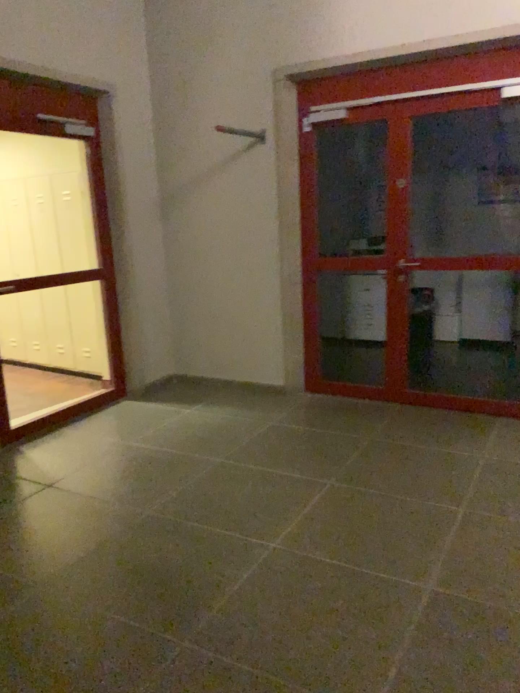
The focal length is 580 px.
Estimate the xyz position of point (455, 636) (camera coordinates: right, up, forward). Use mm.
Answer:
(676, -1025, 1992)

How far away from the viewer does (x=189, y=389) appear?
16.1 feet

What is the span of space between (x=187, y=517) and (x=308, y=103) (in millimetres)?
3072

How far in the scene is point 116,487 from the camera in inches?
126

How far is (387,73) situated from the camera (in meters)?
3.96

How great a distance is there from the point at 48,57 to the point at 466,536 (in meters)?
4.04

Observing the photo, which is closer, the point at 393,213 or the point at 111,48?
the point at 393,213

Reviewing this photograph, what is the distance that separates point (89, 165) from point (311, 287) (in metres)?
2.00

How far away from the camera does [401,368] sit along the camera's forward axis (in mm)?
4363

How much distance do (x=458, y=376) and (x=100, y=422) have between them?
2.88 metres

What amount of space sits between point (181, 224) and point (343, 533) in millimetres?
3183

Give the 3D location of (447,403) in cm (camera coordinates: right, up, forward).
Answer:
(138, -47, 423)

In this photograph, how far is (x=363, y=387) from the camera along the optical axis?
457 centimetres

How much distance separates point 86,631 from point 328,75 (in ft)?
12.2

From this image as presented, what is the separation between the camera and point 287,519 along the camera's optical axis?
2795mm

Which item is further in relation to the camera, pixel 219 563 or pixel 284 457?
pixel 284 457

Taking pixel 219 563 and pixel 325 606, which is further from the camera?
pixel 219 563

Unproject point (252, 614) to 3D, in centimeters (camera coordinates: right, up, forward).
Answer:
(-3, -102, 214)

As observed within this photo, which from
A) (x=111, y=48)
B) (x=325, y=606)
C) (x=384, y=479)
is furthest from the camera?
(x=111, y=48)

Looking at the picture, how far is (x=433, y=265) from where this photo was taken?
164 inches

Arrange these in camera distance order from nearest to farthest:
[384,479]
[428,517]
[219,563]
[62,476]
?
[219,563] → [428,517] → [384,479] → [62,476]

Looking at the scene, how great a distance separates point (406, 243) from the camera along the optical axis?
4.30 meters

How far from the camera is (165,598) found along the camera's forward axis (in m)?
2.26
